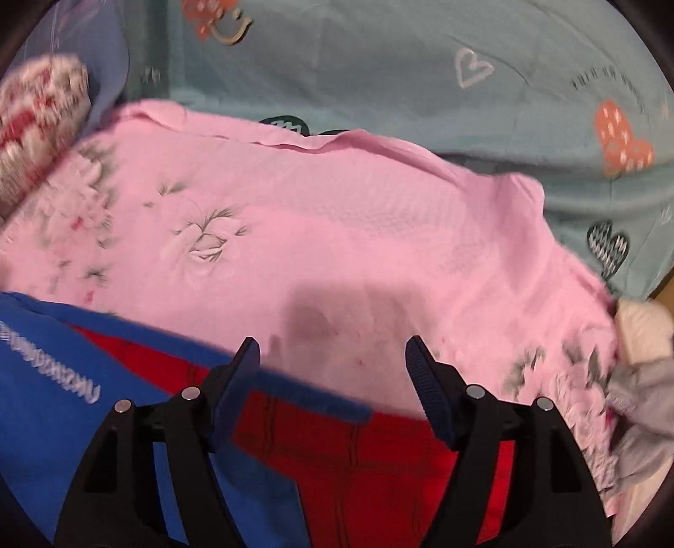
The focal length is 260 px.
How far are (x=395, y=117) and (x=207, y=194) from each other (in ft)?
0.73

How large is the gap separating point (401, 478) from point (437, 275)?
15.3 centimetres

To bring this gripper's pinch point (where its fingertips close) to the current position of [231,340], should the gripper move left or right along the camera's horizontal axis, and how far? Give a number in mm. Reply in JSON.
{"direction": "left", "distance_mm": 64}

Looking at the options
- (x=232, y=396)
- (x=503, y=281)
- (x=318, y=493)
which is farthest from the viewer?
(x=503, y=281)

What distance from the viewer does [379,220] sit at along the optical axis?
0.21 meters

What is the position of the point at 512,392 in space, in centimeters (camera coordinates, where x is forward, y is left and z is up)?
(16.7, -15.4, -10.1)

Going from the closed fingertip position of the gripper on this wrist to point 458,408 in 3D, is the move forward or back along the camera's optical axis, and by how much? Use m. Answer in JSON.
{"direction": "back", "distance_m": 0.061}

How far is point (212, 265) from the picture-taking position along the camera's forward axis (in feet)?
0.54

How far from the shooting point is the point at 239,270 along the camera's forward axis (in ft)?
0.55

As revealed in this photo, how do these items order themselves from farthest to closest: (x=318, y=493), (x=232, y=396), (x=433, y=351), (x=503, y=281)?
(x=503, y=281), (x=433, y=351), (x=318, y=493), (x=232, y=396)

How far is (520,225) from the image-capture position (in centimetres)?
21.6

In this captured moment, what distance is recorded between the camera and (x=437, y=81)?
0.691 feet

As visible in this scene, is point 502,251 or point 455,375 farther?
point 502,251

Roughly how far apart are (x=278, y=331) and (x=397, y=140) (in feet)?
0.75

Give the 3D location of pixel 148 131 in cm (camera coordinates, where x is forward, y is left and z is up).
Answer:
(22.0, 22.5, 17.4)

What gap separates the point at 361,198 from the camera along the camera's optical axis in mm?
225

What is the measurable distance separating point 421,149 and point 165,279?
0.28 m

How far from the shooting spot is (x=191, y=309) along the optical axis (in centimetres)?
15.0

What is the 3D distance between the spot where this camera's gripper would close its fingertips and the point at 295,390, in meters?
0.04

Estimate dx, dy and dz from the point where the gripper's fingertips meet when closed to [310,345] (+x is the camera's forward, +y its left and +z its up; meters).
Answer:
(0.027, 0.015, -0.008)

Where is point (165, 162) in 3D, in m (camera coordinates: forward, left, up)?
(0.203, 0.169, 0.112)

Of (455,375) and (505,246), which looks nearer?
(455,375)

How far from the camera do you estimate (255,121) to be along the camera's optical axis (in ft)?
0.94

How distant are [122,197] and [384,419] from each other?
28.3 cm

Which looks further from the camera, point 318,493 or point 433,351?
point 433,351

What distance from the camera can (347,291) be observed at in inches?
7.02

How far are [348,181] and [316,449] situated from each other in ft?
0.72
